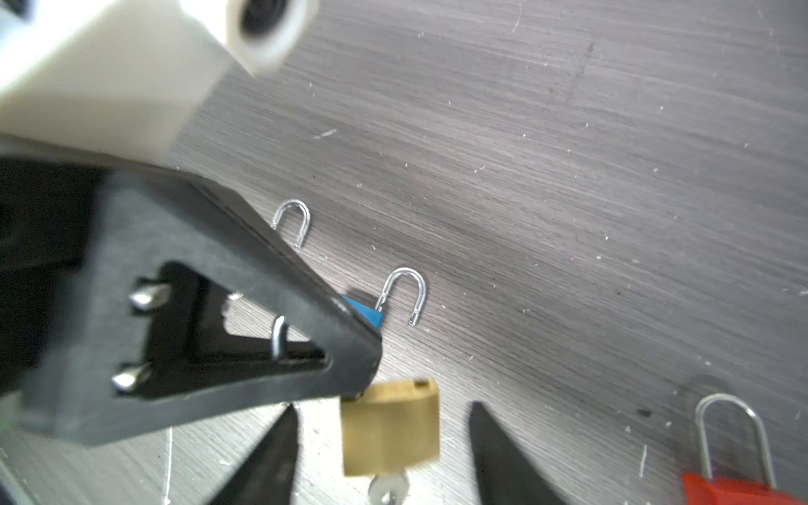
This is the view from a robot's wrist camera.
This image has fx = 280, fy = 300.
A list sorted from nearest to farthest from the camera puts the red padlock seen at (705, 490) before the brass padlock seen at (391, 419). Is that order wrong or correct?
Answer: Wrong
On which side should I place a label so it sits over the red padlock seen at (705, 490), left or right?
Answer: Right
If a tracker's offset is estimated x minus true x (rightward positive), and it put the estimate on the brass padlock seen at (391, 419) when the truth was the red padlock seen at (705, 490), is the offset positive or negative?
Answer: Negative
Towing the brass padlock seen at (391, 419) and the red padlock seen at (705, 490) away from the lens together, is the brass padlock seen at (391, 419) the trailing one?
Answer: Yes
